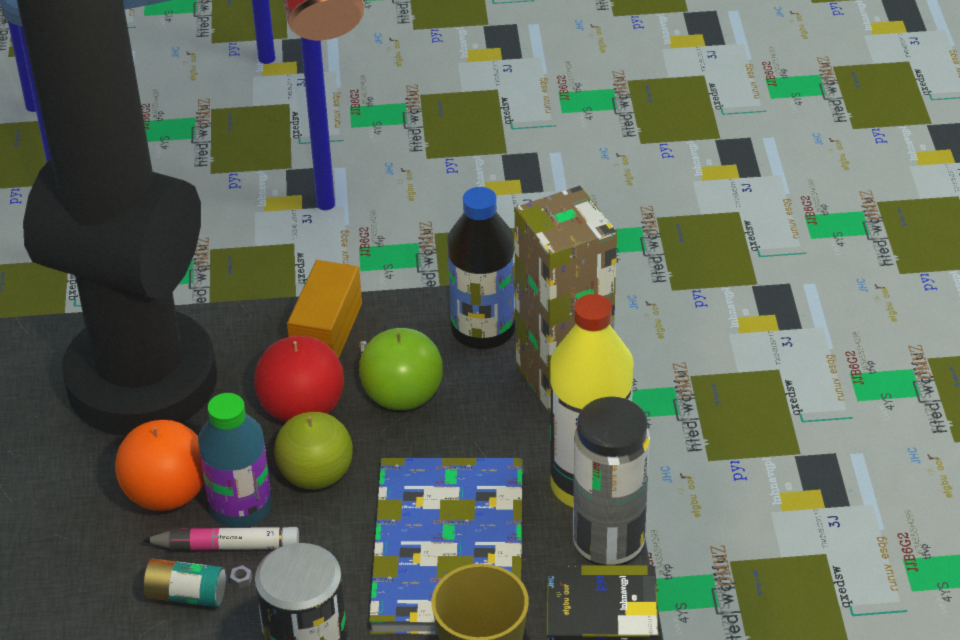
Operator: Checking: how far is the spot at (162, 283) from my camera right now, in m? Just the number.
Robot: 1.86
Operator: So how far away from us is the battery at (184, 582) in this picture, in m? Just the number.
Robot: 1.80
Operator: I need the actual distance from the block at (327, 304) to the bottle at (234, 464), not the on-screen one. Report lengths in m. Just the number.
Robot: 0.23
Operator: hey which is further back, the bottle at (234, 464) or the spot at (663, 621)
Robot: spot at (663, 621)
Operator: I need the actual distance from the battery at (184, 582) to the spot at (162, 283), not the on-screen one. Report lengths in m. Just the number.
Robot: 0.25
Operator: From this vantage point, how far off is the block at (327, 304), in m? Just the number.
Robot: 2.01
